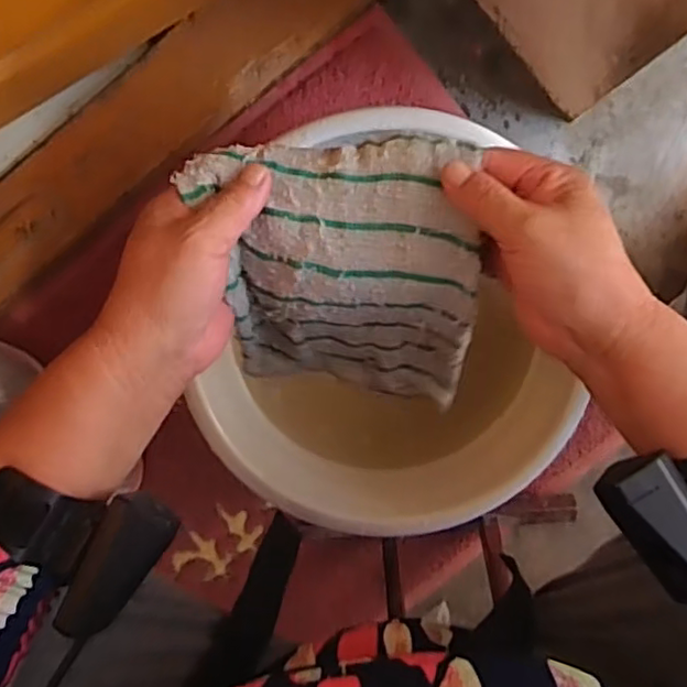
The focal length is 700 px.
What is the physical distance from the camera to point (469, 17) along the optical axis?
0.736 metres

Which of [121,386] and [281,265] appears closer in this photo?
[121,386]

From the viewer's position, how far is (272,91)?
0.750m

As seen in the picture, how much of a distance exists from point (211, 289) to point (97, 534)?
0.424 ft

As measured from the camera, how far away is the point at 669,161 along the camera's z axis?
0.762 m

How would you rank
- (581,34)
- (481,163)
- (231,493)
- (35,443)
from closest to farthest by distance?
1. (35,443)
2. (481,163)
3. (581,34)
4. (231,493)

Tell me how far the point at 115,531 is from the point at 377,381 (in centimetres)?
19.9

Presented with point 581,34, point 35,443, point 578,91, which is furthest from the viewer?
point 578,91

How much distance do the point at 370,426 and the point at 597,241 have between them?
446 millimetres

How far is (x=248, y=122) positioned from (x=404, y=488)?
425 mm

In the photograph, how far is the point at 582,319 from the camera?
32.6cm

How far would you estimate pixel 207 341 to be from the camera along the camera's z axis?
0.360 metres

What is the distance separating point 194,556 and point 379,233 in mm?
566

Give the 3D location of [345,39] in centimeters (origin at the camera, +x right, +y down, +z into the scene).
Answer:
(0.2, -32.4, 74.2)

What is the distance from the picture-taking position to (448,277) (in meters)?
0.377

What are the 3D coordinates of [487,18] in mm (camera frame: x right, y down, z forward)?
(151, -343, 735)

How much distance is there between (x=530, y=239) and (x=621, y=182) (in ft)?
1.656

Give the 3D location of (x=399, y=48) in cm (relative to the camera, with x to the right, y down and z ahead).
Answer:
(5.9, -31.3, 74.1)

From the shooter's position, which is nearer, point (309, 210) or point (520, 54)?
point (309, 210)

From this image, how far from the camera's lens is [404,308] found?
0.399m

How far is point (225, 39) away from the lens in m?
0.704

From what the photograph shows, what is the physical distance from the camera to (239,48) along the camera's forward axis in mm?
705
